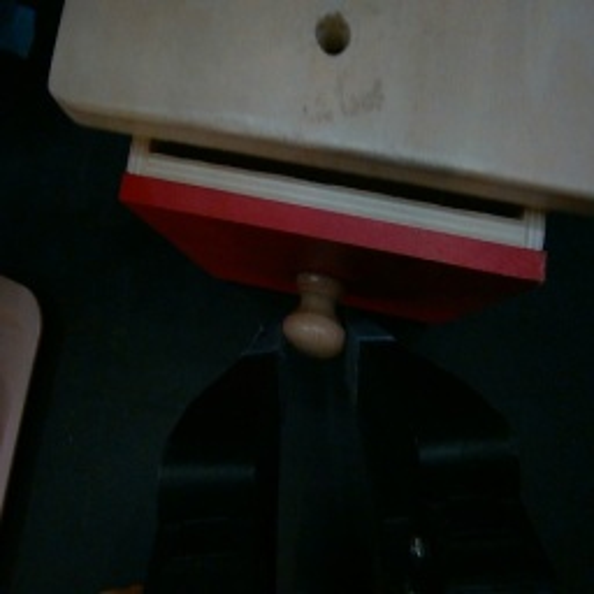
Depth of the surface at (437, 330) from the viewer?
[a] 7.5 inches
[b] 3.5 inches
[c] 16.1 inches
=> [a] 7.5 inches
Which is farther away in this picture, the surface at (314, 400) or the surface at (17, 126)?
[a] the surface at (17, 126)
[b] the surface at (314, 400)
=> [a] the surface at (17, 126)
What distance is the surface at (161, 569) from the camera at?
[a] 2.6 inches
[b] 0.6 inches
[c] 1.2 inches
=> [a] 2.6 inches
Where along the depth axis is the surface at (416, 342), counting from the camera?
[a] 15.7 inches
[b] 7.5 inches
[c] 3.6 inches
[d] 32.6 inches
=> [b] 7.5 inches
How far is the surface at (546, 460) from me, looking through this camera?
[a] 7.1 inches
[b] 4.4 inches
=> [a] 7.1 inches
